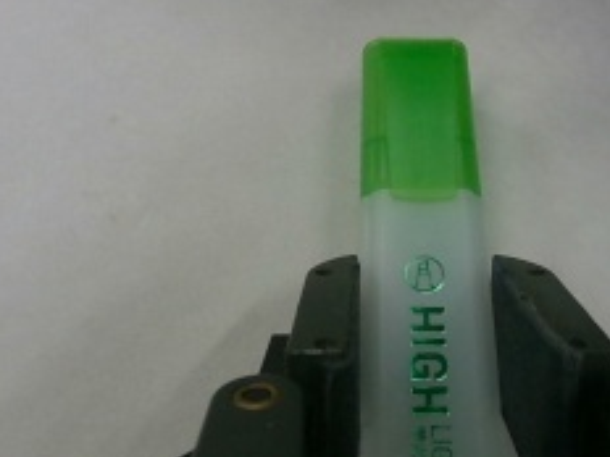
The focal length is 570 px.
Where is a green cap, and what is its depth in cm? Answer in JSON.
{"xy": [419, 135], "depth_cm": 10.2}
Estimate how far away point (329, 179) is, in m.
0.14
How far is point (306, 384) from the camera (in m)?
0.07
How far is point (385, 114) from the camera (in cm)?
10.6
